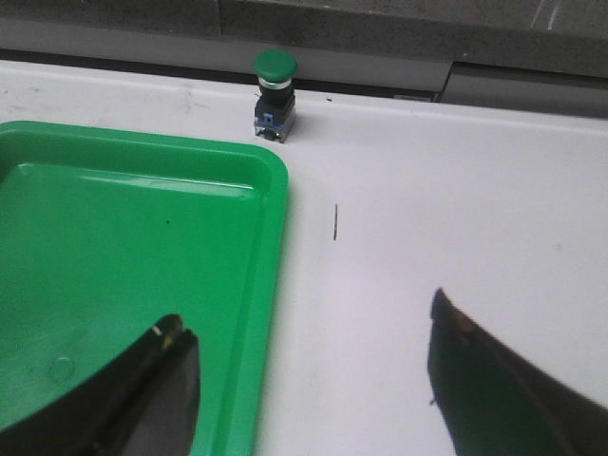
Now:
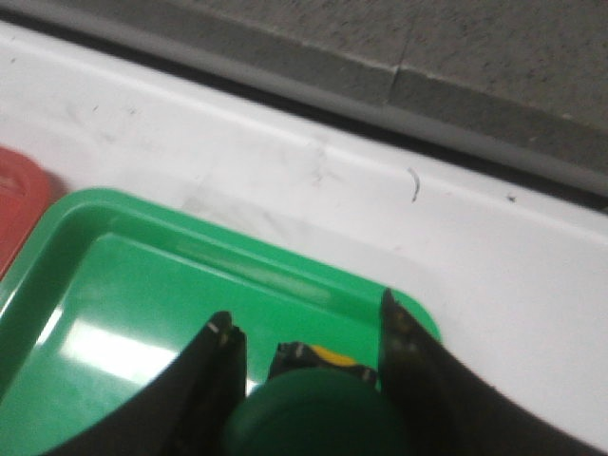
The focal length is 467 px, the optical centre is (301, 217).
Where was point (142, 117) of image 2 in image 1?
[44, 92]
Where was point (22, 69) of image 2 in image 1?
out of view
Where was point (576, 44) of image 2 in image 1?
out of view
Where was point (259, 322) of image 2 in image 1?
[156, 195]
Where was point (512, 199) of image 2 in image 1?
[330, 100]
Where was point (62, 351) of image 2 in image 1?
out of view
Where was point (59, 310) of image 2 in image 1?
out of view
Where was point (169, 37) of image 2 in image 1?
[57, 24]
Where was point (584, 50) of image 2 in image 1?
out of view
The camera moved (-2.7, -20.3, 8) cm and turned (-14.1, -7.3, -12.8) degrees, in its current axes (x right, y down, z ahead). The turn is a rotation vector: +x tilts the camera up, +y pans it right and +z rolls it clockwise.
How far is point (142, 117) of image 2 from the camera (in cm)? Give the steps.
Same point in image 1: (44, 92)
Lens distortion: small
Without the rotation = (44, 92) rotated by (14.1, 7.3, 12.8) degrees = (140, -83)
Parallax in y = -83 - 117 = -200 px
Pixels from centre = -83 - 217 = -300 px
Depth = (focal length × move down - pixels from centre × move ahead) / parallax = (467 × (-20.3) - (-300) × 8) / (-200) = (-9480.1 - (-2400)) / (-200) = -7080.1 / (-200) = 35.4 cm
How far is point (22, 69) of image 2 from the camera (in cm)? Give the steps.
Same point in image 1: out of view, so can't triangulate
Depth ≈ 36.8 cm
